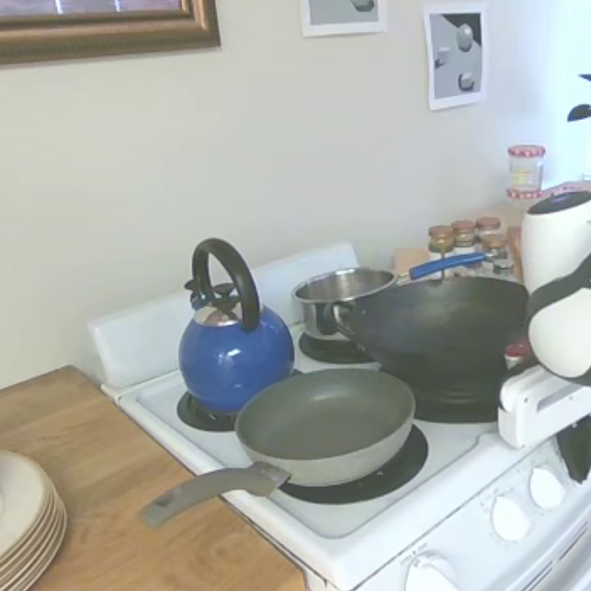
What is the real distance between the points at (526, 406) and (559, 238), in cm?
18.2
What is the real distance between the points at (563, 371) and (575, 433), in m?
0.221
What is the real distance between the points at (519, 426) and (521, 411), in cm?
1.8
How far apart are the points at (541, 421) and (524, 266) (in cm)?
17.0
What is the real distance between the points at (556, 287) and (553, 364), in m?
0.069
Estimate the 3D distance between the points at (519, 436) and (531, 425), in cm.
1.8
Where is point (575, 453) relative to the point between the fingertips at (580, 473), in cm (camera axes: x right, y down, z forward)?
-1.7, -3.2, -3.4
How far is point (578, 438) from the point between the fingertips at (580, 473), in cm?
6.6
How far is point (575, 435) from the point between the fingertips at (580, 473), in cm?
7.3
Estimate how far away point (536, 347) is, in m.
0.582
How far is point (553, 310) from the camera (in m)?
0.554
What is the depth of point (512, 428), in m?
0.702
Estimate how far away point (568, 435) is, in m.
0.753
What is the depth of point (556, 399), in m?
0.714
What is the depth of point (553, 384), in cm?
70.4
